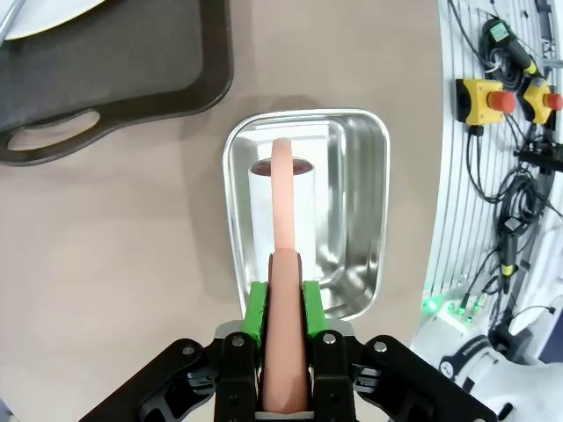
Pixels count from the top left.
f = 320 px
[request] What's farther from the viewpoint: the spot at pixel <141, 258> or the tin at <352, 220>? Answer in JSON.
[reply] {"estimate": "tin at <352, 220>"}
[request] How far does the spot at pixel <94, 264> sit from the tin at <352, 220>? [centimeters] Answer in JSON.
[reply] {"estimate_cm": 24.2}
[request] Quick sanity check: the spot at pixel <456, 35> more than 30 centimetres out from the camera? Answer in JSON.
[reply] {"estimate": true}
